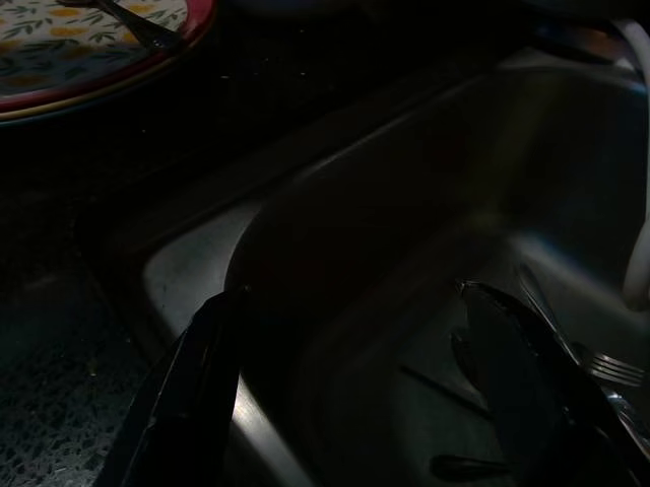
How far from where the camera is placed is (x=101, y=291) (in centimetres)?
16.0

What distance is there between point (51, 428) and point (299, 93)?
8.09 inches

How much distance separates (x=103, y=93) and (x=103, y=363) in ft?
0.42

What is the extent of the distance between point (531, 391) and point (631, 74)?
13.22 inches

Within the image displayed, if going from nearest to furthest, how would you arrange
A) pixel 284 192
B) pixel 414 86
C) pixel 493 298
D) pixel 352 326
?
pixel 493 298 < pixel 284 192 < pixel 414 86 < pixel 352 326

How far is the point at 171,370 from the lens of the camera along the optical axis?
0.240 feet

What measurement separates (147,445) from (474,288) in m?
0.08

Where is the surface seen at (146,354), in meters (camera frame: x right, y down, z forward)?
(-0.061, 0.042, 0.140)

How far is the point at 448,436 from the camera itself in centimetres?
31.2

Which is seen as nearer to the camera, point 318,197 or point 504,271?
point 318,197

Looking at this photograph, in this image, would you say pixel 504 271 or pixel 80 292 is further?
pixel 504 271

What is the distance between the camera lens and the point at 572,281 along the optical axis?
0.40 meters

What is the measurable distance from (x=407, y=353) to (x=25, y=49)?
0.33 meters

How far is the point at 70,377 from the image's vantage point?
0.445 ft

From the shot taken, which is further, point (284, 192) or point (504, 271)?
point (504, 271)

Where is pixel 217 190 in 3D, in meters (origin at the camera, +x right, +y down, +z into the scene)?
(-0.054, -0.021, 0.208)

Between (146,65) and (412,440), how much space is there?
307 mm

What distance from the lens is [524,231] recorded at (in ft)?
1.39

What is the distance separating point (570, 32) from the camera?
0.34 meters

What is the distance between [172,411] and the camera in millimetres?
65

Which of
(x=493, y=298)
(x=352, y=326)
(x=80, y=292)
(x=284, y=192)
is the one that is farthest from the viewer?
(x=352, y=326)

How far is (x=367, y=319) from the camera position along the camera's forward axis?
0.36 meters

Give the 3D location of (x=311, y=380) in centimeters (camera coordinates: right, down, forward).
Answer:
(-1.1, 12.0, 33.2)
